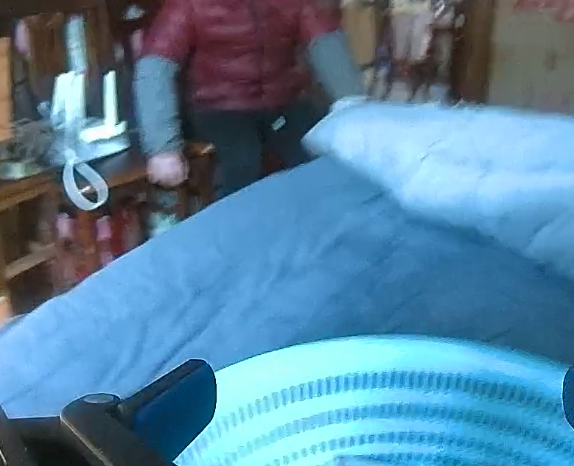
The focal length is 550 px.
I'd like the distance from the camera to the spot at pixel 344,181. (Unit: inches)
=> 41.9 in
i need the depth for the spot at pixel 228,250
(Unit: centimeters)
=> 77.4 cm
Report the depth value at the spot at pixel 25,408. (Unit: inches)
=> 18.1 in
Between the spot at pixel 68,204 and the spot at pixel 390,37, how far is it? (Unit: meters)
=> 3.812 m
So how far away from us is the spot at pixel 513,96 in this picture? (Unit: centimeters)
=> 156.6 cm
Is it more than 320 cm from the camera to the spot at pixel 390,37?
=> Yes
